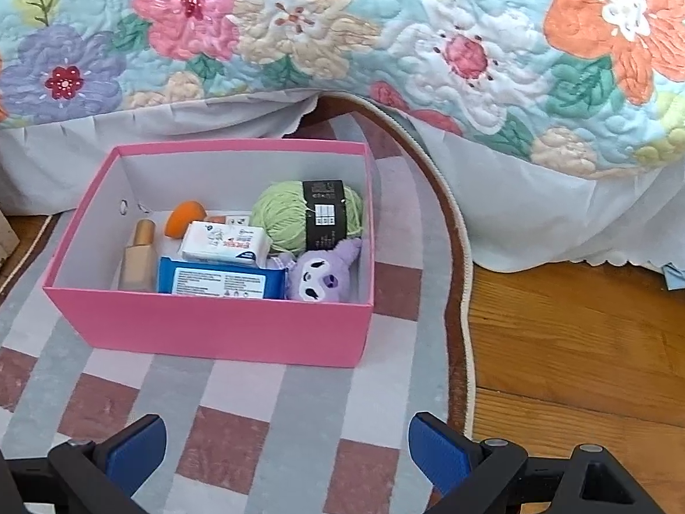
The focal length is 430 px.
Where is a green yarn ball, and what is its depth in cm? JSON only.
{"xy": [306, 215], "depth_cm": 41.8}
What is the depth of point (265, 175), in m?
0.46
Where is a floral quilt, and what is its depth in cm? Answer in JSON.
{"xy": [350, 23], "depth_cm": 30.4}
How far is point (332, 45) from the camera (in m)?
0.34
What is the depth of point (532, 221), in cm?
38.1
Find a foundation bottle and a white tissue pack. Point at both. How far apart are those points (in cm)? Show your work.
Foundation bottle: pixel (137, 259), depth ~ 43.8 cm
White tissue pack: pixel (225, 243), depth ~ 41.6 cm
Offset in the image plane ~ 10.0 cm
Depth offset = 43.8 - 41.6 = 2.2 cm
Total distance = sqrt(offset in the image plane**2 + depth offset**2) = sqrt(10.0**2 + 2.2**2) = 10.2 cm
